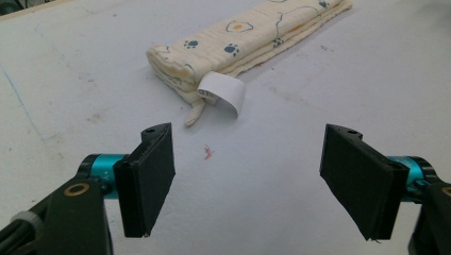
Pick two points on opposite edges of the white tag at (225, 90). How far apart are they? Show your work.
Actual span ~ 3.8 cm
Edges: (202, 80), (242, 99)
Apparent span = sqrt((242 - 202)**2 + (99 - 80)**2) = 44 px
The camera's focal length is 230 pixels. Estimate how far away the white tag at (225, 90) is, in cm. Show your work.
Distance = focal length * actual span / apparent span = 230 * 3.8 / 44 = 19.9 cm
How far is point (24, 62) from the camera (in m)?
0.26
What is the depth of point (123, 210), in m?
0.07
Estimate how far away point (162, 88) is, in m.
0.23
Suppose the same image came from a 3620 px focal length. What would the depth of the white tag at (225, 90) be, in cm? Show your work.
Distance = focal length * actual span / apparent span = 3620 * 3.8 / 44 = 312.6 cm
